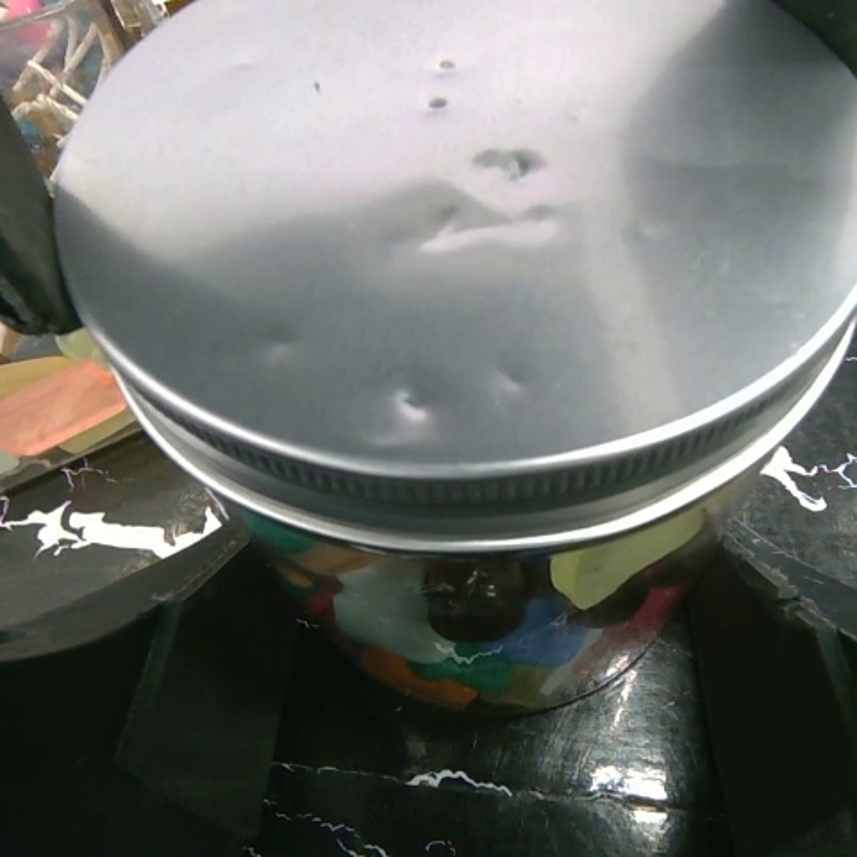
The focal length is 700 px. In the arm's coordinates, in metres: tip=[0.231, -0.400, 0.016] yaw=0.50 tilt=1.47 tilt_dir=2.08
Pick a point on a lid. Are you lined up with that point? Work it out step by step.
Lid: pixel (457, 254)
Where the gripper would land if it went straight down: (500, 525)
Gap right in the image ≈ 0.002 m
Gap up in the image ≈ -0.021 m (as if seen from straight overhead; perspective puts the point's pixel above the landing spot)
Image right, in the arm's axes = (cos(yaw), sin(yaw)) = (cos(0.50), sin(0.50)) = (0.878, 0.479)
Image up, in the arm's axes = (-sin(yaw), cos(yaw)) = (-0.479, 0.878)
Move = gap right * image right + gap up * image up = 0.002 * (0.878, 0.479) + (-0.021) * (-0.479, 0.878) = (0.012, -0.017) m
Target = tip + move = (0.231, -0.400) + (0.012, -0.017) = (0.243, -0.417) m
Distance to move = sqrt(0.012^2 + (-0.017)^2) = 0.021 m
Lined up (within 0.02 m)? 0.021 >= 0.02, so no
